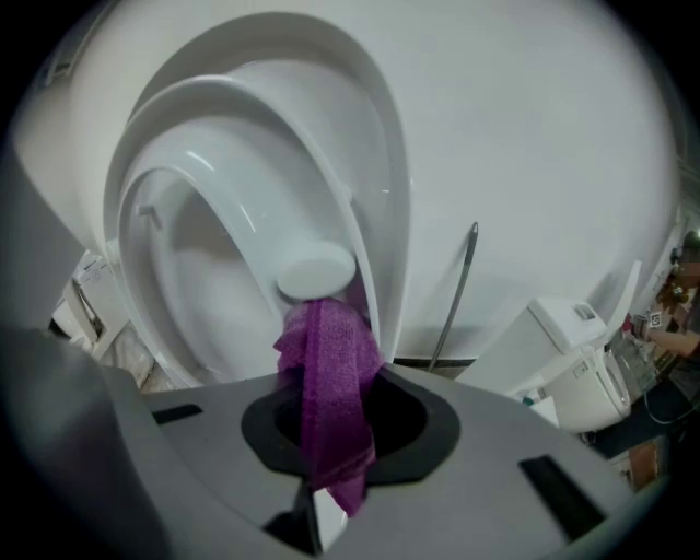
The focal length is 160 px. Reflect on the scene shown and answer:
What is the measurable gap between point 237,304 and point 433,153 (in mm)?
514

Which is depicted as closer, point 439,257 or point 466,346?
point 439,257

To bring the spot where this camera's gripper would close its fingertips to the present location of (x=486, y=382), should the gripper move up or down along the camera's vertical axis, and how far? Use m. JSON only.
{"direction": "down", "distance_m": 0.212}

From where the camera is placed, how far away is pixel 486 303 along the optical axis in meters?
0.577

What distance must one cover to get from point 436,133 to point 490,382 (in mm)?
627

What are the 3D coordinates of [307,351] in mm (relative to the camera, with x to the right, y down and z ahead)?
(-24, 38, 82)

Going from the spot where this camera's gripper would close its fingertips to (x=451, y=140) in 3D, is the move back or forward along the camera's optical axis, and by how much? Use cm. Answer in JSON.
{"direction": "forward", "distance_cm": 19.6}

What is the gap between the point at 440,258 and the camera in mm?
492

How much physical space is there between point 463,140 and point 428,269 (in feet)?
1.274

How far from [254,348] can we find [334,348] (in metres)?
0.223

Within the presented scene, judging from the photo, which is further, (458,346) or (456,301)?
(458,346)

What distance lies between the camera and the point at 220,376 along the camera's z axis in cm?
27.7

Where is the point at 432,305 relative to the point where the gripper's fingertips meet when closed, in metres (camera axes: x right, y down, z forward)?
(0.318, 0.051, 0.500)

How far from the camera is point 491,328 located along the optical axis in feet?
2.170

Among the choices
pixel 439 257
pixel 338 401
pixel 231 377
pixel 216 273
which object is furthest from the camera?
pixel 439 257

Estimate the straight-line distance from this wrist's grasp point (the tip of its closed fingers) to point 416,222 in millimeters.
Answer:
436

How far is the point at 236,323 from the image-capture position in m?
0.208

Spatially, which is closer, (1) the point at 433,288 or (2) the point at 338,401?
(2) the point at 338,401

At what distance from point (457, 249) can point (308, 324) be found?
530 millimetres

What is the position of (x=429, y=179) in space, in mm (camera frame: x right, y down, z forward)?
(197, -257, 369)

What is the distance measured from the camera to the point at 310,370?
0.246 ft

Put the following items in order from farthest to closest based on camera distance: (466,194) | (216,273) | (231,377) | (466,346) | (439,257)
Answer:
(466,346) > (439,257) > (466,194) > (231,377) > (216,273)

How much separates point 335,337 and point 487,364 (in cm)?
47.0

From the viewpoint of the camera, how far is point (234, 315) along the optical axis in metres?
0.202

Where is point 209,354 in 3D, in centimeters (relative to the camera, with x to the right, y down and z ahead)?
(-28.7, 15.2, 25.2)

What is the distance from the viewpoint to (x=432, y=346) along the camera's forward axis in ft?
2.483

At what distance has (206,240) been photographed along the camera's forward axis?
149 mm
